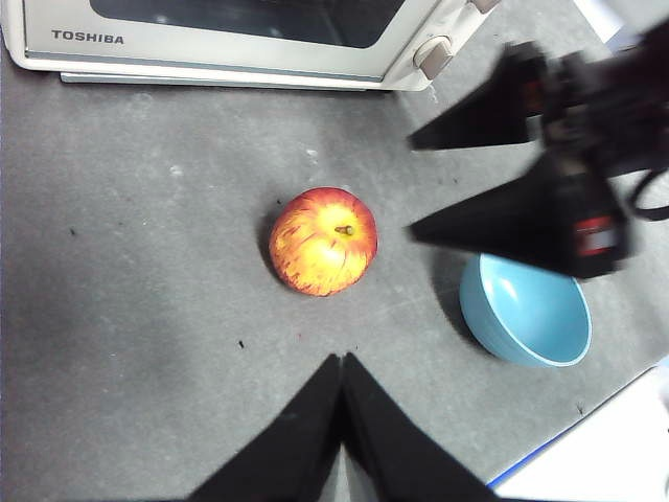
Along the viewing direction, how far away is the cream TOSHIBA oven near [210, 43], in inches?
Roughly 13.4 in.
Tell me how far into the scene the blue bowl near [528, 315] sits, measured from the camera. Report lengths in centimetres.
44.4 cm from the camera.
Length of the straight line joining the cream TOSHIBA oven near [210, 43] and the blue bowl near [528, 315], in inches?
About 14.0 in.
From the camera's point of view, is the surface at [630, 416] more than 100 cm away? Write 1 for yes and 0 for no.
0
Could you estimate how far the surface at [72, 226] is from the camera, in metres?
Around 0.296 m.
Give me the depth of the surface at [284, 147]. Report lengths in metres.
It's 0.413 m away.
